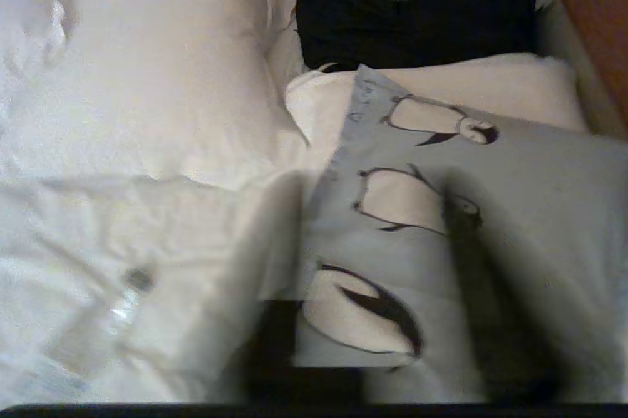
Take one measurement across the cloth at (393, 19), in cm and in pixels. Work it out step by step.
Actual span ≈ 50.1 cm
Endpoints: (297, 19), (534, 19)
Span in the image = 534 − 297 = 237 px
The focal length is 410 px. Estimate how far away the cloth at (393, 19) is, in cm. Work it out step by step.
Distance from the camera = focal length × actual span / span in the image = 410 × 50.1 / 237 = 86.7 cm
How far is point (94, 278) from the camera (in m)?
0.60
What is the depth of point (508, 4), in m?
0.83
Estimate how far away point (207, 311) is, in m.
0.58
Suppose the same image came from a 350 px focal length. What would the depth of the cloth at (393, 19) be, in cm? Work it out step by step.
Distance from the camera = focal length × actual span / span in the image = 350 × 50.1 / 237 = 74.0 cm
